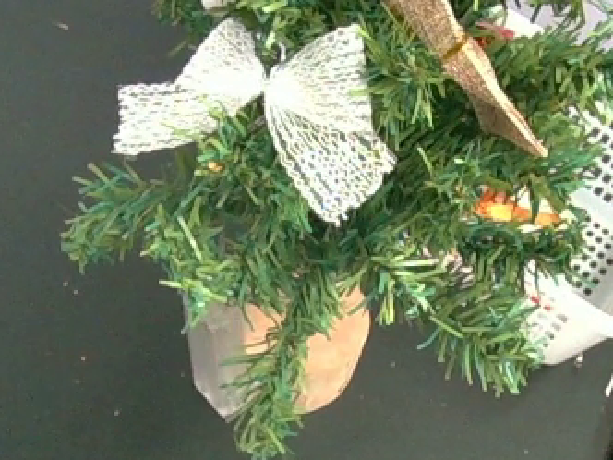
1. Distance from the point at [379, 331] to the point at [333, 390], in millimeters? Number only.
74
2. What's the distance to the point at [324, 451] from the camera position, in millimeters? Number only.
443
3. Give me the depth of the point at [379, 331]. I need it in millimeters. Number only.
514
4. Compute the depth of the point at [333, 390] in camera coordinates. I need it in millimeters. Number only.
456
